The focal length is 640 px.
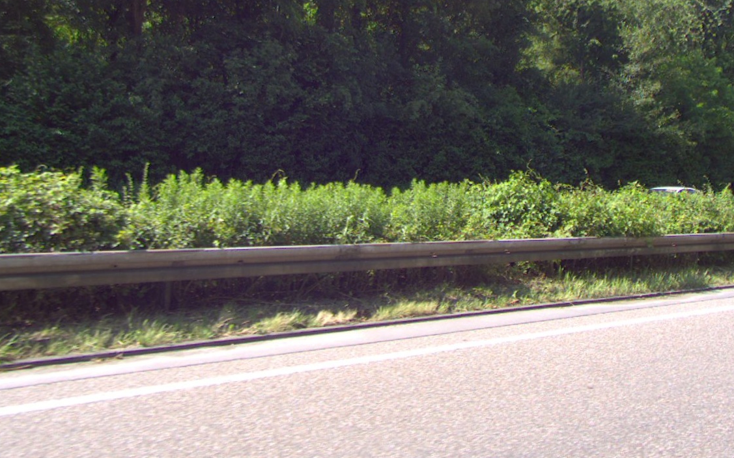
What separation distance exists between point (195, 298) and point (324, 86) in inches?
833

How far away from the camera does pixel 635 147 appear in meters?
40.6

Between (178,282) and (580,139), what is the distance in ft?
111

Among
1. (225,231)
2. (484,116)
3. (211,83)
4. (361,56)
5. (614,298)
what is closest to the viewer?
(225,231)

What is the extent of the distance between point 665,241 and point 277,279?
7231 millimetres

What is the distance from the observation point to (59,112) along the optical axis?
2135cm

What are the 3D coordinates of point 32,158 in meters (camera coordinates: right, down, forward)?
(-11.07, -2.23, 20.25)

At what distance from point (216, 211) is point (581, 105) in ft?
117

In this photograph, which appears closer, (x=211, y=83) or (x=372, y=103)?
(x=211, y=83)

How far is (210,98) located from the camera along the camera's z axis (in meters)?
24.1

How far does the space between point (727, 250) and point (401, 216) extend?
26.0 feet

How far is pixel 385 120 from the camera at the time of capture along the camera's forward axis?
96.6 ft

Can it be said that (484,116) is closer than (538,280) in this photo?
No

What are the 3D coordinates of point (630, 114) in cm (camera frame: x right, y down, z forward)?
(1503, -638, 3805)

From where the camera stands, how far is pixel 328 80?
26.9m

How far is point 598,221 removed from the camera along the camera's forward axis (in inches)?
405

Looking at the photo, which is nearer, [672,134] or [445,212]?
[445,212]

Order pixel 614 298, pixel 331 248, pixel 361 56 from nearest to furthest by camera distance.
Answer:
pixel 331 248 → pixel 614 298 → pixel 361 56

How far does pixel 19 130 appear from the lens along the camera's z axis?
65.3 feet

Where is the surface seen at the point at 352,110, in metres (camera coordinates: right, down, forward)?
(-0.69, -4.92, 27.55)

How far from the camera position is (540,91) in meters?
39.7

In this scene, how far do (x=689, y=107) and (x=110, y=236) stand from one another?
1733 inches

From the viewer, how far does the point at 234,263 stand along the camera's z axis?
6630mm
